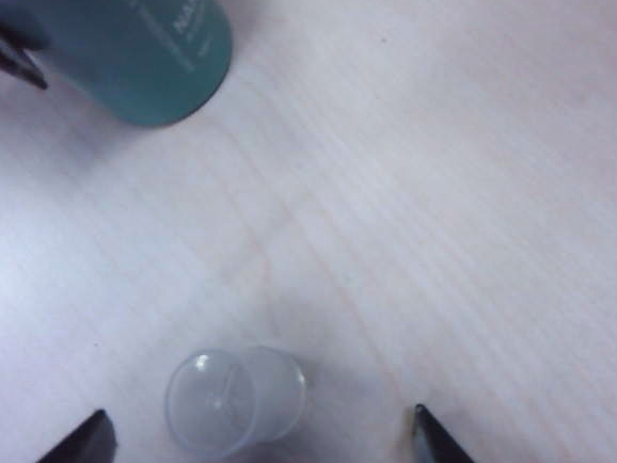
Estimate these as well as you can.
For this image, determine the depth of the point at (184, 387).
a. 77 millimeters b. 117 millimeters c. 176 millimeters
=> b. 117 millimeters
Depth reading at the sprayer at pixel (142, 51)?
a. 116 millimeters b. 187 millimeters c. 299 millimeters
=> a. 116 millimeters
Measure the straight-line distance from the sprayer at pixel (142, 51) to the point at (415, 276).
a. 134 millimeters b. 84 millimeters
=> b. 84 millimeters
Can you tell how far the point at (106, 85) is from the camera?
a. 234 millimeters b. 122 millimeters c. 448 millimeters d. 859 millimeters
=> b. 122 millimeters
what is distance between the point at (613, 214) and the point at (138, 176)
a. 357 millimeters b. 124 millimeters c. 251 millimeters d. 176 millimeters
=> b. 124 millimeters
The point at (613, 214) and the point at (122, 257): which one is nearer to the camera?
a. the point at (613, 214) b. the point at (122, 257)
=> a. the point at (613, 214)
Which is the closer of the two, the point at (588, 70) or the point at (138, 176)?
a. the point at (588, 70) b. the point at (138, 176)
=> a. the point at (588, 70)
